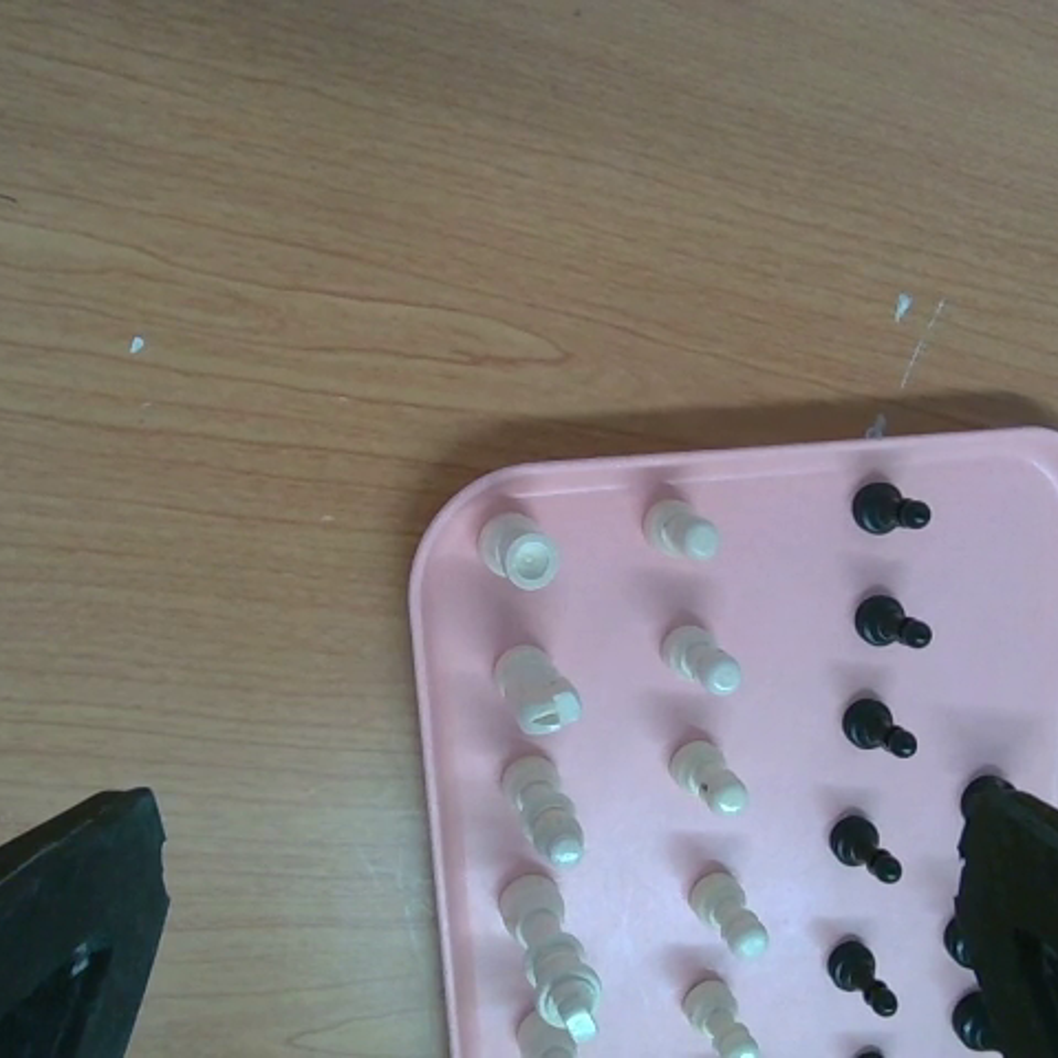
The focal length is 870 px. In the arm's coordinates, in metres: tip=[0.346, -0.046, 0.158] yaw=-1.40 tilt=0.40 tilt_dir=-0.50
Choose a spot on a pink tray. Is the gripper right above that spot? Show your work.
Pink tray: pixel (1008, 574)
Spot straight below the gripper: (427, 601)
Gap right in the picture ≈ 0.185 m
Gap up in the picture ≈ 0.000 m
Picture right, in the arm's axes = (cos(yaw), sin(yaw)) = (cos(-1.40), sin(-1.40)) = (0.170, -0.985)
Picture up, in the arm's axes = (-sin(yaw), cos(yaw)) = (0.985, 0.170)
Move = gap right × picture right + gap up × picture up = 0.185 × (0.170, -0.985) + 0.000 × (0.985, 0.170) = (0.031, -0.182) m
Goal = tip + move = (0.346, -0.046) + (0.031, -0.182) = (0.377, -0.228) m
Distance to move = √(0.031² + (-0.182)²) = 0.185 m
Lined up (within 0.02 m)? 0.185 ≥ 0.02, so no
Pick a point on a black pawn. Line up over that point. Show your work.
Black pawn: pixel (856, 836)
Spot straight below the gripper: (427, 601)
Gap right in the picture ≈ 0.132 m
Gap up in the picture ≈ -0.082 m
Picture right, in the arm's axes = (cos(yaw), sin(yaw)) = (cos(-1.40), sin(-1.40)) = (0.170, -0.985)
Picture up, in the arm's axes = (-sin(yaw), cos(yaw)) = (0.985, 0.170)
Move = gap right × picture right + gap up × picture up = 0.132 × (0.170, -0.985) + (-0.082) × (0.985, 0.170) = (-0.058, -0.144) m
Goal = tip + move = (0.346, -0.046) + (-0.058, -0.144) = (0.288, -0.190) m
Distance to move = √((-0.058)² + (-0.144)²) = 0.155 m
Lined up already (within 0.02 m)? 0.155 ≥ 0.02, so no
